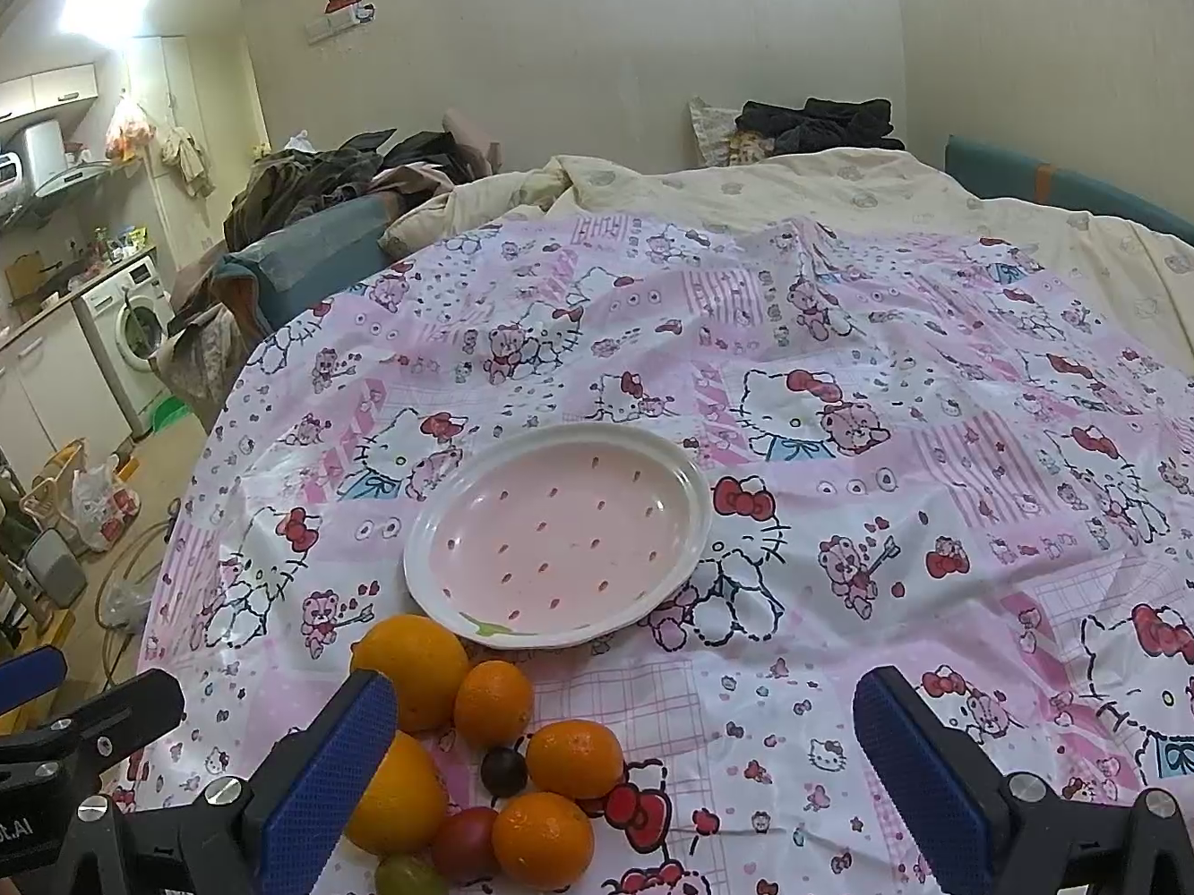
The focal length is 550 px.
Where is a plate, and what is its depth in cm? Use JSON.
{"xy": [560, 531], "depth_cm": 37.6}
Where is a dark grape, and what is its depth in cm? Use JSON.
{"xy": [504, 770], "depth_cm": 23.9}
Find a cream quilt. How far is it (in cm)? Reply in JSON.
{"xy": [916, 191], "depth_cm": 93.0}
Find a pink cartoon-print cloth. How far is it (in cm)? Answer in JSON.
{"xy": [961, 495], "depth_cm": 31.9}
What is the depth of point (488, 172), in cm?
119.2
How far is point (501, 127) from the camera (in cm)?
126.4
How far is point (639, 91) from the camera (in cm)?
125.5
